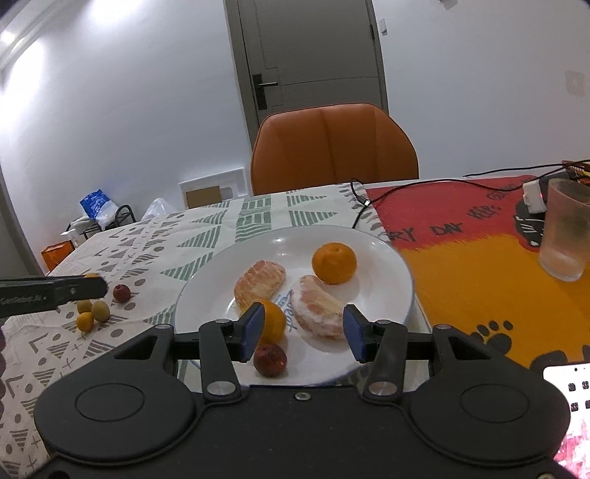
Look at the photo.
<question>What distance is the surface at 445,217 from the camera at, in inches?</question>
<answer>14.9 in.</answer>
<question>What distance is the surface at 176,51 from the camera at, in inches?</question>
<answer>50.7 in.</answer>
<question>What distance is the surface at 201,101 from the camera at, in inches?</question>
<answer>58.0 in.</answer>
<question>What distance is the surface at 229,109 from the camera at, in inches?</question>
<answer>59.8 in.</answer>
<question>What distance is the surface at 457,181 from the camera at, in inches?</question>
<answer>19.6 in.</answer>
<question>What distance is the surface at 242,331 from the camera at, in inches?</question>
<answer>3.9 in.</answer>
